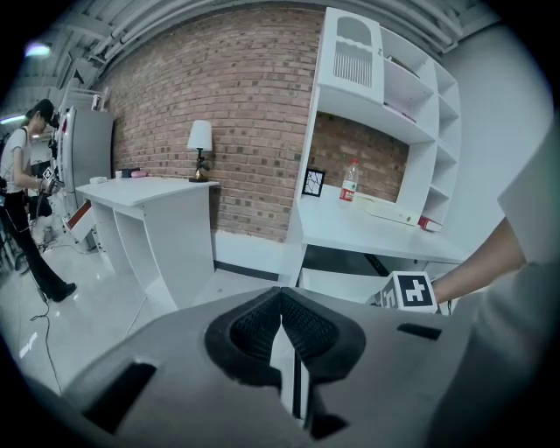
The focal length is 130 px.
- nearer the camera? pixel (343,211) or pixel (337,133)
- Pixel (343,211).
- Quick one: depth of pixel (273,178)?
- Roughly 83.8cm.
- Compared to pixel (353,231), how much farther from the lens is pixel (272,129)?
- Roughly 41.9cm.
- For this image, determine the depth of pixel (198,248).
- Roughly 76.6cm.
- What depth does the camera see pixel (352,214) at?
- Roughly 48.8cm.
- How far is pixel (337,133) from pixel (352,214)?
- Roughly 57.8cm.
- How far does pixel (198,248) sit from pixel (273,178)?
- Roughly 67.4cm.
